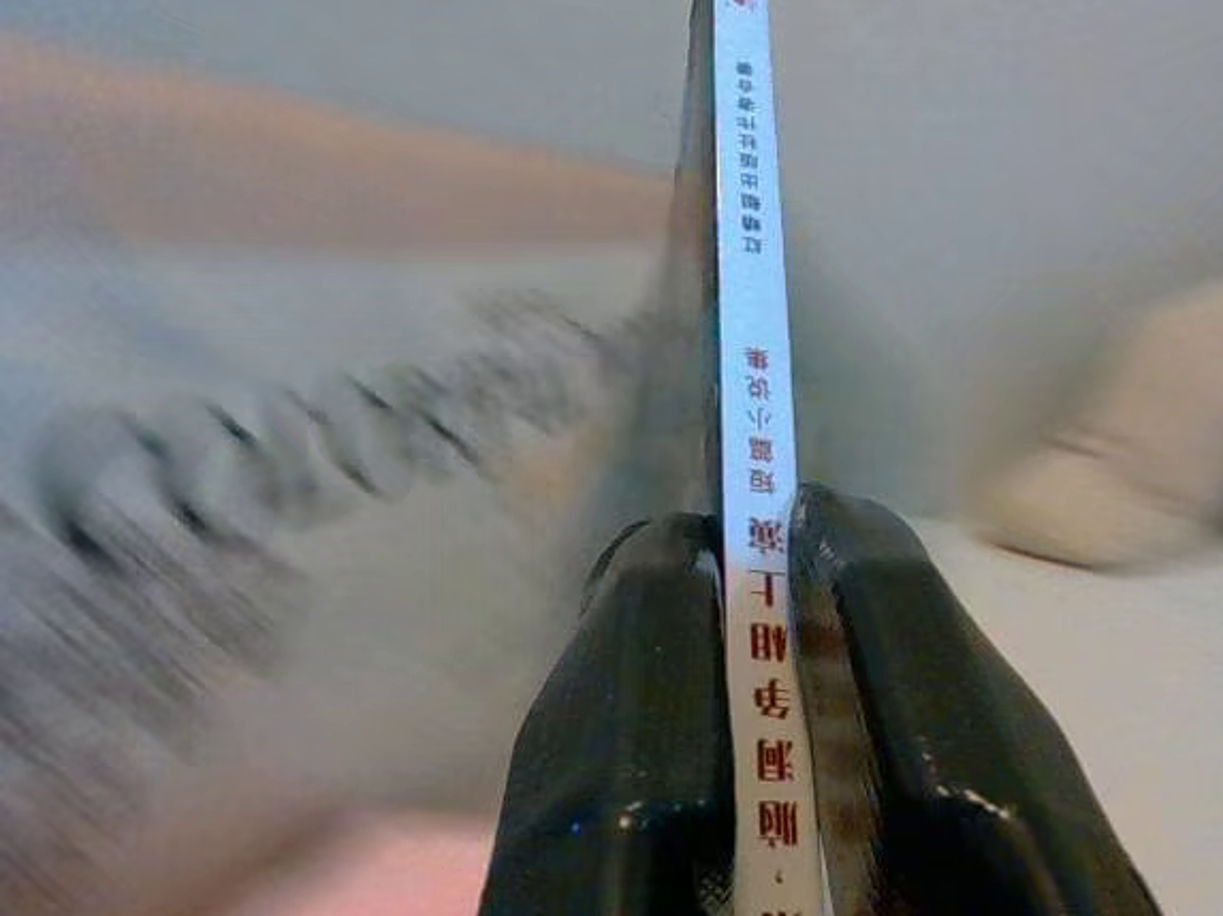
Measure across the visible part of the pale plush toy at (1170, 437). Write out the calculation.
Physical size ≈ 26.5 cm
Edges: (1165, 304), (1175, 552)
Size in pixels = √((1175 − 1165)² + (552 − 304)²) = 248 px
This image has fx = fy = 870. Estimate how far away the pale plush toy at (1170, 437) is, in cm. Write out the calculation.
Distance = focal length × physical size / size in pixels = 870 × 26.5 / 248 = 93.0 cm
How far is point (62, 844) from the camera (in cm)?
31.3
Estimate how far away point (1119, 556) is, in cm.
85.9
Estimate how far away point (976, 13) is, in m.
0.866
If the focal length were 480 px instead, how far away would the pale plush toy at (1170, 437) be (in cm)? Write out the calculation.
Distance = focal length × physical size / size in pixels = 480 × 26.5 / 248 = 51.3 cm
